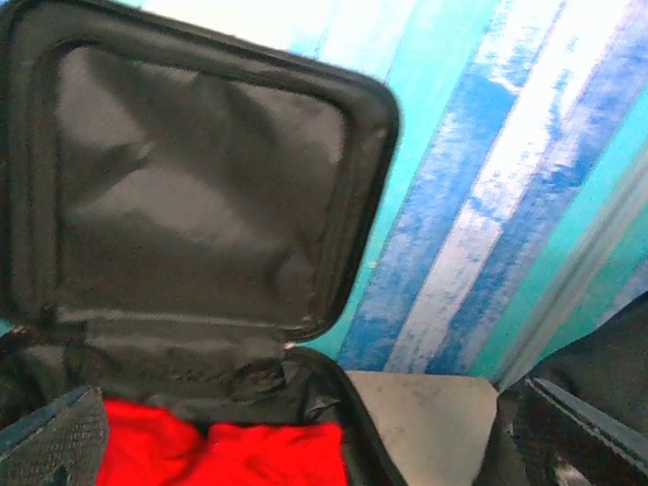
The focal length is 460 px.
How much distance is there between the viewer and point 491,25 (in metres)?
0.57

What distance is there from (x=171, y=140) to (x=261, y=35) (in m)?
0.16

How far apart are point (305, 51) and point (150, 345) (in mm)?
366

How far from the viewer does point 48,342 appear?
437mm

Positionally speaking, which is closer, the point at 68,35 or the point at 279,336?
the point at 68,35

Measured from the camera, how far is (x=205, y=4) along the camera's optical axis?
18.17 inches

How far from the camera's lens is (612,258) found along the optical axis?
75.8cm

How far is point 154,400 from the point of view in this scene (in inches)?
19.40

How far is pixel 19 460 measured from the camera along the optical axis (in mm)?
66

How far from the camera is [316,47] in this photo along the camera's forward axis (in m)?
0.52

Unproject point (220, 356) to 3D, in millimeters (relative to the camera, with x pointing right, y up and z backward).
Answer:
(-117, -128, -511)

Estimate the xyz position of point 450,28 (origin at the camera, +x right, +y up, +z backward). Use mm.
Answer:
(152, 258, -553)

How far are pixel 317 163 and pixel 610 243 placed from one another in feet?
1.81

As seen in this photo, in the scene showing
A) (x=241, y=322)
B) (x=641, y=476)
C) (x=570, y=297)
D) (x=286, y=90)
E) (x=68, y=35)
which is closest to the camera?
(x=641, y=476)

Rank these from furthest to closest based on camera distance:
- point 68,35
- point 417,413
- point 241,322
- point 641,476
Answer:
point 417,413 > point 241,322 > point 68,35 > point 641,476

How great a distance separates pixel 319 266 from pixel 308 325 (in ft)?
0.27

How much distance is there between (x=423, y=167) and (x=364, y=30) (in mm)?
197

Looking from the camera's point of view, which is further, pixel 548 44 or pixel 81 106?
pixel 548 44

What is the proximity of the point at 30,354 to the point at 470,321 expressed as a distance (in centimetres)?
65.8

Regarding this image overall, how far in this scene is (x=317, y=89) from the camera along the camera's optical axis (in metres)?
0.46

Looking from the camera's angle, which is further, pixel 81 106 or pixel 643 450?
pixel 81 106

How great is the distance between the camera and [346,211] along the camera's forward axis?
52.4 centimetres

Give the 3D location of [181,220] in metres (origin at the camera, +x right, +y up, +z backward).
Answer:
(-0.149, 0.023, -0.470)
